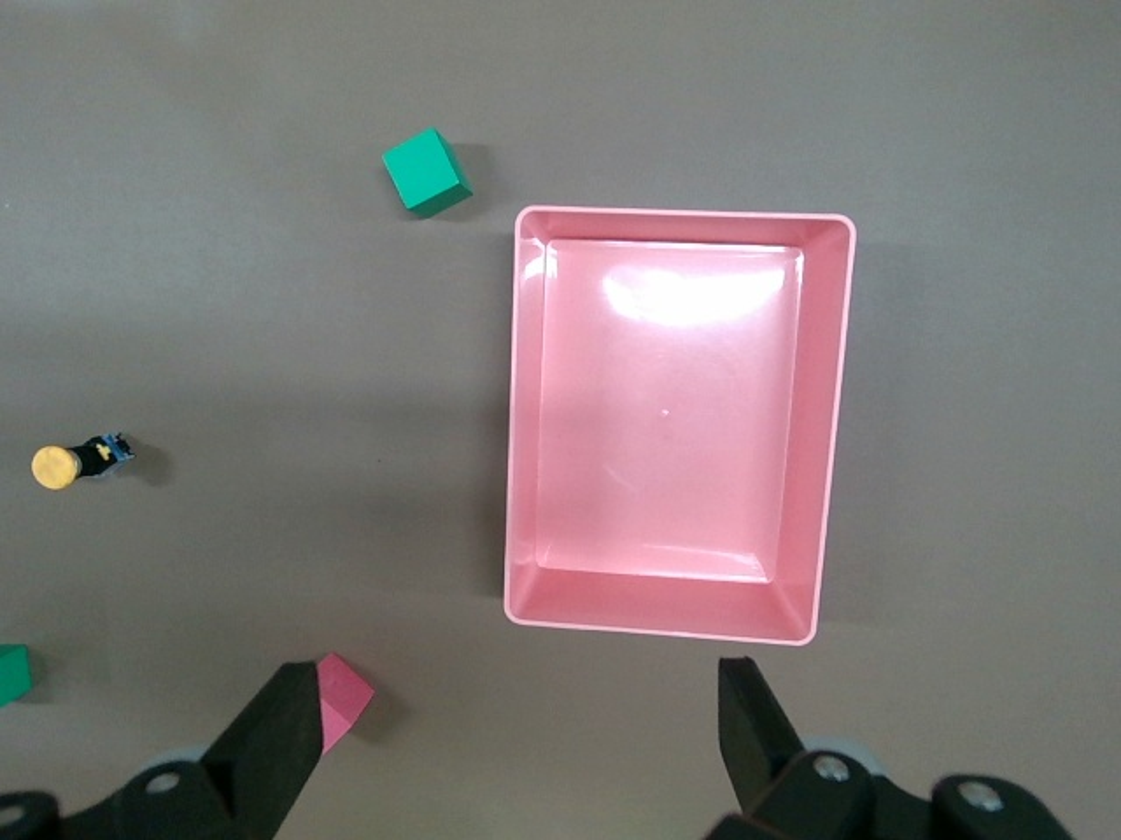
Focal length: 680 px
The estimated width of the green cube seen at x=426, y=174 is 5.2cm.
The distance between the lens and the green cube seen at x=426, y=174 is 53.9cm.
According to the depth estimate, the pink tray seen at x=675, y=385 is 59.2cm from the camera.
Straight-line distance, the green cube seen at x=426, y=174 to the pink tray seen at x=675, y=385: 27.1cm.
